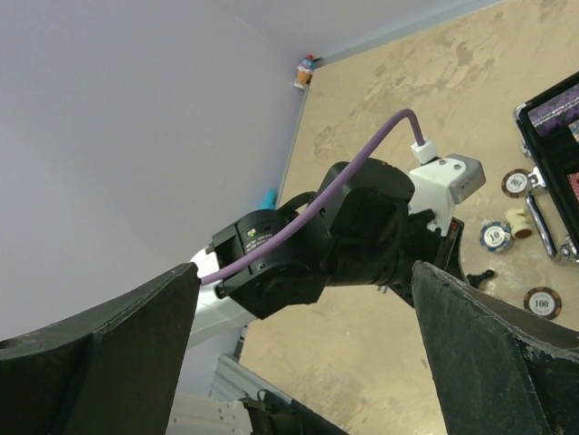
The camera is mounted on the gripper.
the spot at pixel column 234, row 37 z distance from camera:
89cm
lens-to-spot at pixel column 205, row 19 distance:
84cm
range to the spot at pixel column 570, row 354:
6cm
